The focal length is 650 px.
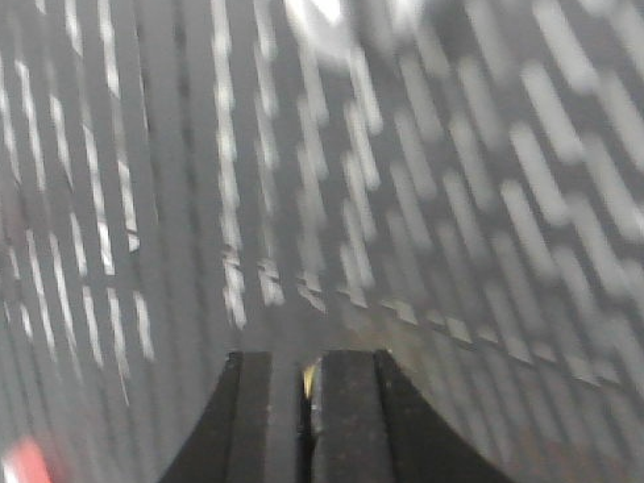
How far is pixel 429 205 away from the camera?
0.200 meters

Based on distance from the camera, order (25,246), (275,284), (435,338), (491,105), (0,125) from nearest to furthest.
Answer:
1. (491,105)
2. (435,338)
3. (275,284)
4. (0,125)
5. (25,246)

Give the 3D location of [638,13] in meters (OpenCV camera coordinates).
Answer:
(0.075, -0.054, 0.157)

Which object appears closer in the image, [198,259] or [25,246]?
[198,259]

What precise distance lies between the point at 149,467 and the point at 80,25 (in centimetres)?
21.4

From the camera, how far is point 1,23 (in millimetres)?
264

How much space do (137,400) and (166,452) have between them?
29 mm

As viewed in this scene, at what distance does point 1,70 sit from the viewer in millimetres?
273

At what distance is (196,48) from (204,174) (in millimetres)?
46

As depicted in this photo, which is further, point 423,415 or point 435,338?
point 435,338

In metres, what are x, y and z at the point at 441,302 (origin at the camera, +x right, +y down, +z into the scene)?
(0.039, 0.020, 0.212)

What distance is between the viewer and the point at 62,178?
0.916ft

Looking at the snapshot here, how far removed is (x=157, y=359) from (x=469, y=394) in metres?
0.143

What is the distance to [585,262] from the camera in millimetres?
184

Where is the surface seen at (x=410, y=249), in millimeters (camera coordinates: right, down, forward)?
(28, 3, 210)

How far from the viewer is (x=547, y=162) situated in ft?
0.587

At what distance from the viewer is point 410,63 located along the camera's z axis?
0.186 meters

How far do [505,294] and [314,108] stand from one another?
0.082 meters

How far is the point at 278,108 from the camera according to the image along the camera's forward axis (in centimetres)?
21.3

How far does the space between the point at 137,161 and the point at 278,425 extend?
189 millimetres

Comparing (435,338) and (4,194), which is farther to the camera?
(4,194)

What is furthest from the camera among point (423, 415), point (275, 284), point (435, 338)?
point (275, 284)

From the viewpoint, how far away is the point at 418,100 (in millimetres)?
189
